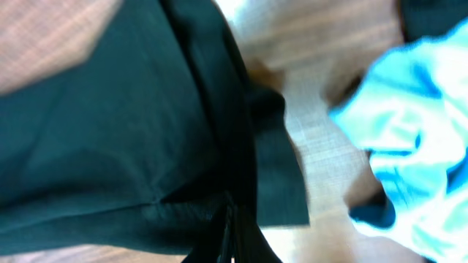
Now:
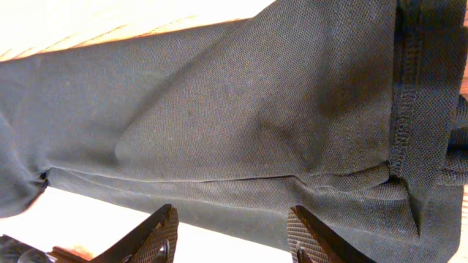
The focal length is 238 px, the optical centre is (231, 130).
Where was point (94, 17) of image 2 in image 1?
out of view
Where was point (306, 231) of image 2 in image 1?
on the gripper
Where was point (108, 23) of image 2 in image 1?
out of view
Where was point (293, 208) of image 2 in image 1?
on the gripper
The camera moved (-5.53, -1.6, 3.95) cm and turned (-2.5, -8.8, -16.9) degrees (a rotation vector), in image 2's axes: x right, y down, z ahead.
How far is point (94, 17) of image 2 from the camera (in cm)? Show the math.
Match in image 1: out of view, so can't triangulate
Estimated depth ≈ 17.5 cm
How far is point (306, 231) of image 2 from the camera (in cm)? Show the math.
Match in image 1: it moves with the camera, so can't triangulate
Estimated depth ≈ 7.5 cm
